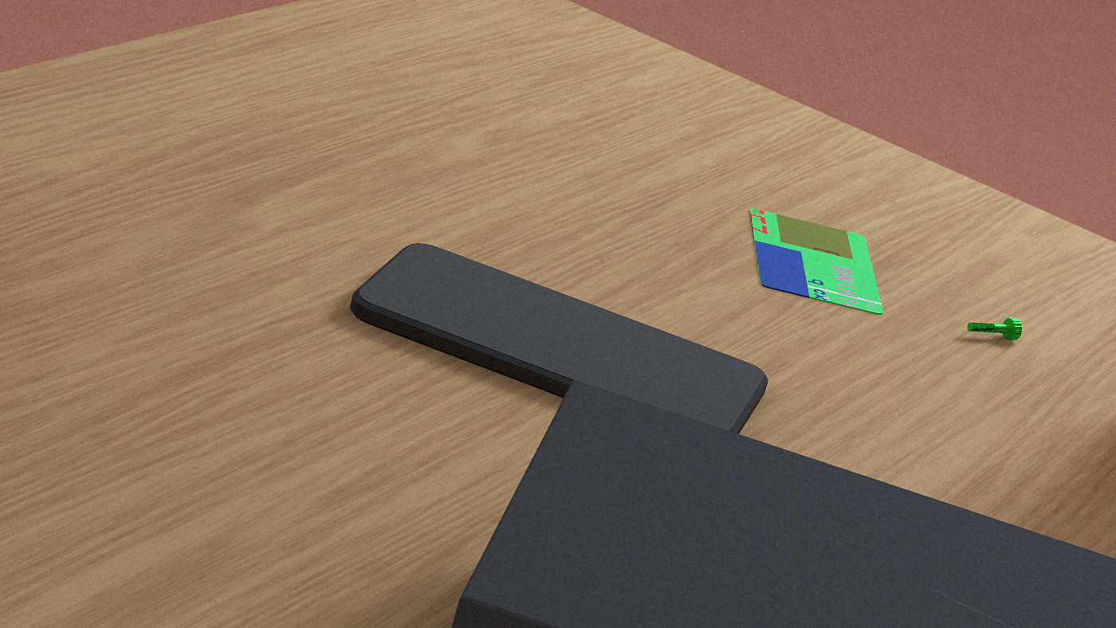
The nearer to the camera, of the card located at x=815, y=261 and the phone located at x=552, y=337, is the phone.
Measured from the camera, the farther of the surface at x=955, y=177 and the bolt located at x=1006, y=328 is the surface at x=955, y=177.
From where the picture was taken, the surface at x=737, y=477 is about 81 centimetres away.
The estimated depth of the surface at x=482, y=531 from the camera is 87 centimetres.
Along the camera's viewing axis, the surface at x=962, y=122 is 355 centimetres out.
